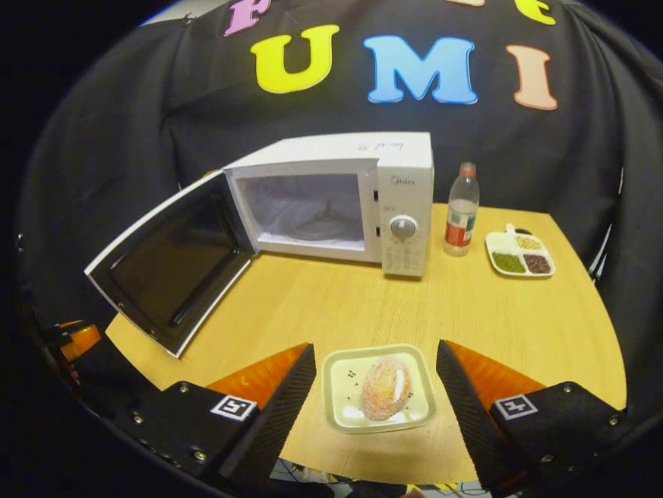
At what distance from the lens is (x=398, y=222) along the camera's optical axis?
1.230ft

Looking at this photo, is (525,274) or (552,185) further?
(552,185)

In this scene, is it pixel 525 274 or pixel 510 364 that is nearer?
pixel 510 364

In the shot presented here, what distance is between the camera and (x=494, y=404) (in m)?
0.058

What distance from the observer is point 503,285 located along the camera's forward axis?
0.379m

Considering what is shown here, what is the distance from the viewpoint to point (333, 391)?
0.960 ft

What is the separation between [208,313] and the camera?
44.0 centimetres

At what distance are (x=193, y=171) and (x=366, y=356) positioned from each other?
1.017 metres

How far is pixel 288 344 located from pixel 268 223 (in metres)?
0.360

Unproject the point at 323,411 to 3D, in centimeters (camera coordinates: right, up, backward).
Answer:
(-2.5, -25.5, -26.6)

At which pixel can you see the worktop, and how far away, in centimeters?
(497, 309), 34.0 centimeters

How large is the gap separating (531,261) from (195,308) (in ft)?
2.296

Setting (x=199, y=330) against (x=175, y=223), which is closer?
(x=175, y=223)

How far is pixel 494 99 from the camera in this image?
44.3 cm

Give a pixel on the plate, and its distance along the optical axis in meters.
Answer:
(344, 391), 0.289 meters

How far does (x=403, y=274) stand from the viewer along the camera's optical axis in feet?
1.537

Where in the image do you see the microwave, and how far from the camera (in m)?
(337, 203), 0.664 m

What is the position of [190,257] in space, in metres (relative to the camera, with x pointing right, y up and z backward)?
(-0.269, -0.018, -0.400)

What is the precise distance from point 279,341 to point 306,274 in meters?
0.183

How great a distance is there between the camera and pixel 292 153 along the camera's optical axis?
465 millimetres
